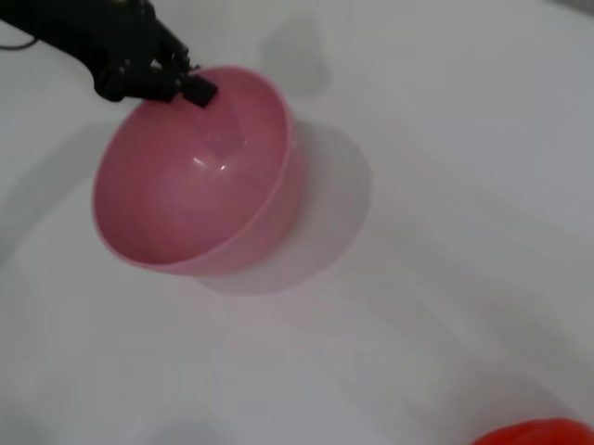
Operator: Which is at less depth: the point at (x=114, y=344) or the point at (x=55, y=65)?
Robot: the point at (x=114, y=344)
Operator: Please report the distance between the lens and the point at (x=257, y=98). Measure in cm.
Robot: approx. 40.2 cm
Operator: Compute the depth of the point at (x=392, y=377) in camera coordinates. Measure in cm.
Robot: approx. 33.2 cm
